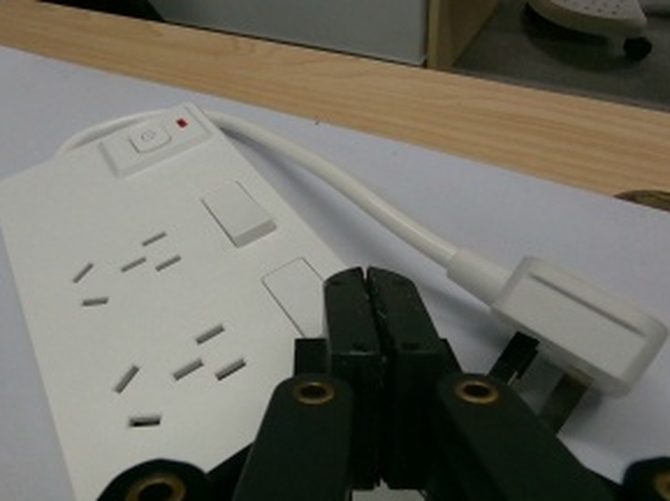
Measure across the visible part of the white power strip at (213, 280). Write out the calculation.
Actual size ≈ 8.6 cm
Opposite edges: (32, 335), (327, 246)
Apparent size = sqrt((327 - 32)^2 + (335 - 246)^2) = 308 px
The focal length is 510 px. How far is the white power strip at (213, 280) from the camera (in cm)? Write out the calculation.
Distance = focal length * actual size / apparent size = 510 * 8.6 / 308 = 14.2 cm
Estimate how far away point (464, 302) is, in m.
0.159
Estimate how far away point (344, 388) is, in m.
0.072
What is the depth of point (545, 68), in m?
1.393
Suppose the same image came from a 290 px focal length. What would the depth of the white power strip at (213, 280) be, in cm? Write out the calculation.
Distance = focal length * actual size / apparent size = 290 * 8.6 / 308 = 8.1 cm
